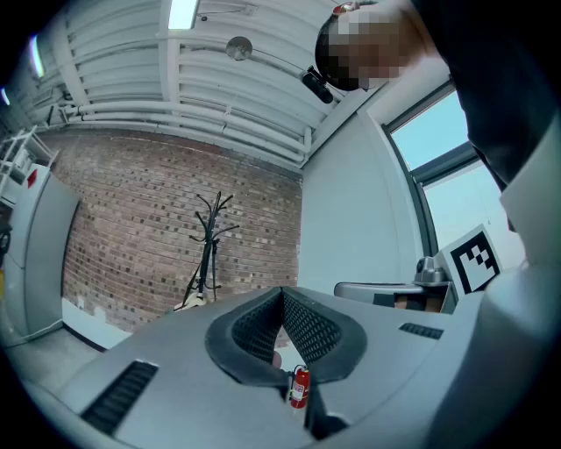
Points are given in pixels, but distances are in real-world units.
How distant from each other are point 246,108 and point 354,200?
5.169 feet

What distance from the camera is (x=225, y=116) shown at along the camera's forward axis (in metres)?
1.035

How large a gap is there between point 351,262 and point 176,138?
7.406ft

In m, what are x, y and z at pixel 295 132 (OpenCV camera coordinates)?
(0.214, -1.231, 1.583)

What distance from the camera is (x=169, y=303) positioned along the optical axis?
0.838 meters

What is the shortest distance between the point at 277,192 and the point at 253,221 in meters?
0.495

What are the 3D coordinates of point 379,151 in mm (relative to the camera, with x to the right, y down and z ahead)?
(772, -564, 813)

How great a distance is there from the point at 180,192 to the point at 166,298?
997mm

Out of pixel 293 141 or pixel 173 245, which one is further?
pixel 293 141

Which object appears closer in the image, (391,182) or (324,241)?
(391,182)

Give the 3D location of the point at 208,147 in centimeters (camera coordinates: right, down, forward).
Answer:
(-86.8, -91.8, 135.8)

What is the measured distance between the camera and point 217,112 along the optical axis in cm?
100.4

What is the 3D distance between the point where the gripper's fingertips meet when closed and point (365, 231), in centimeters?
97.3

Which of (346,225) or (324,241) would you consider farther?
(324,241)

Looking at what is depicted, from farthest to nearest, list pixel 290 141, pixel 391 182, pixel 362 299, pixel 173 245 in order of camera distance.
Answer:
pixel 290 141, pixel 173 245, pixel 391 182, pixel 362 299

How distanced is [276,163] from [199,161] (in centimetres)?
98.0

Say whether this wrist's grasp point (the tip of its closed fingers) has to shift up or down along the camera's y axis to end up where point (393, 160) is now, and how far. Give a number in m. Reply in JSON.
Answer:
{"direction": "up", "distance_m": 0.507}

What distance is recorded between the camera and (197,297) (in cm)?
74.0

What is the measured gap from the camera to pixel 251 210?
1399 mm

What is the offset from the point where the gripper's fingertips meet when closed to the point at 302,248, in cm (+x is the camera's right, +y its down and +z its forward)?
(25.5, 23.6, 138.3)

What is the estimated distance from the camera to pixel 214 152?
4.524 ft

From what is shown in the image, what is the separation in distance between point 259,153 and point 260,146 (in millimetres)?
252

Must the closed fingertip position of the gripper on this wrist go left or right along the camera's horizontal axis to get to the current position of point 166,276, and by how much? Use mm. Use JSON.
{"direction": "left", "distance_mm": 993}

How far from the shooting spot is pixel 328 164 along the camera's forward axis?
1.415 meters

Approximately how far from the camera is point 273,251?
1.387m

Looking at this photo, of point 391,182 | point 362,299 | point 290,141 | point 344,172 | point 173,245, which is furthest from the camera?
point 290,141

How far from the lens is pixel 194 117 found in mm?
1072
